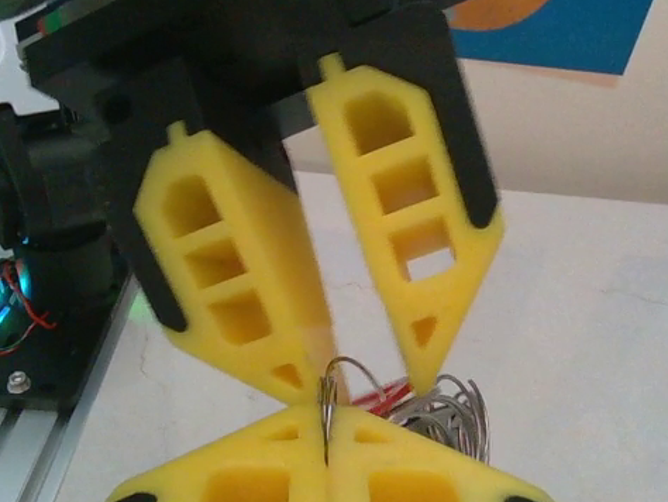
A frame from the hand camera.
**Question:** Camera-to-point [164, 405] range?
**Answer:** 0.344 m

**Question:** In this picture, how far from the camera is point [485, 298]?
**Answer:** 0.472 m

**Question:** What's the depth to point [612, 435]?
**Answer:** 0.368 m

**Question:** depth of point [93, 402] relative to point [279, 481], how much more
**Answer:** 0.269 m

**Question:** camera to point [337, 408] distance pls
**Answer:** 0.089 m

**Question:** What's the depth of point [468, 478] in this frame?
**Answer:** 0.069 m

